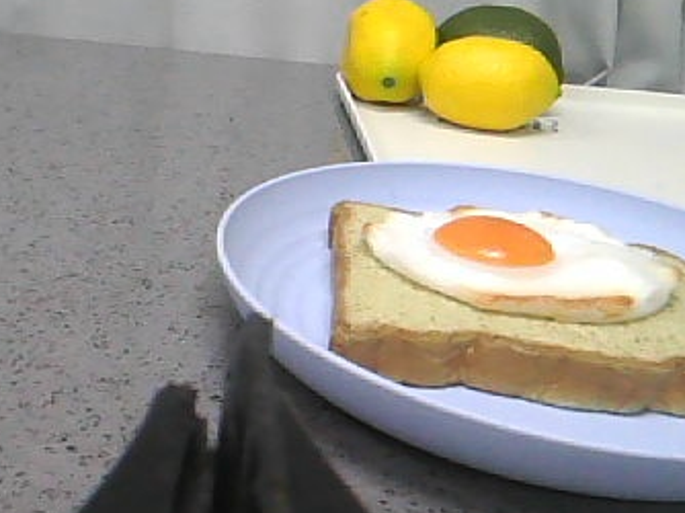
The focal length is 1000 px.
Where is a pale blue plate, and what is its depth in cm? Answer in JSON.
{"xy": [281, 267], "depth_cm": 37.6}
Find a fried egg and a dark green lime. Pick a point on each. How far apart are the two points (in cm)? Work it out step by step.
Fried egg: at (517, 253), depth ≈ 34.3 cm
Dark green lime: at (507, 29), depth ≈ 63.5 cm
Gap across the image ≈ 15.5 cm
Depth gap = 63.5 - 34.3 = 29.2 cm
Total distance = √(gap across the image² + depth gap²) = √(15.5² + 29.2²) = 33.1 cm
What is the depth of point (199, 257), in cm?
40.7
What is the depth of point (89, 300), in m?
0.362
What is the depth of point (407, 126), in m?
0.623
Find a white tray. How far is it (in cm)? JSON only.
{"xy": [661, 144], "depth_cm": 64.1}
